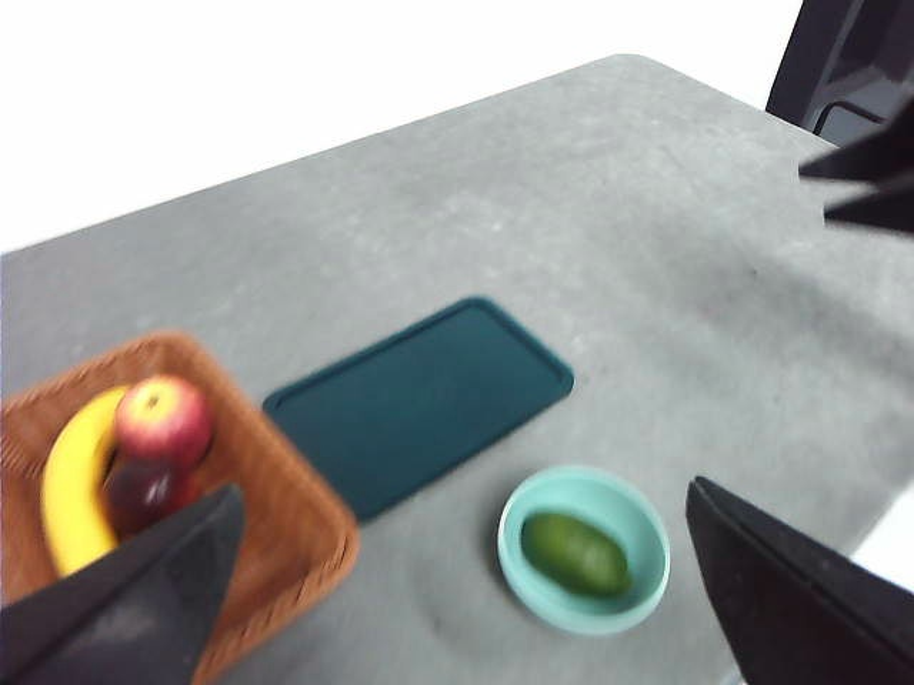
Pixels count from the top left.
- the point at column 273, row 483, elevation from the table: 1.7 inches
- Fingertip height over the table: 14.7 inches
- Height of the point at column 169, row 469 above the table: 2.7 inches
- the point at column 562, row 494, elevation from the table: 1.5 inches
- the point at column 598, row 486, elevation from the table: 1.8 inches
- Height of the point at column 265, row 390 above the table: 0.0 inches
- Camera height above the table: 19.0 inches
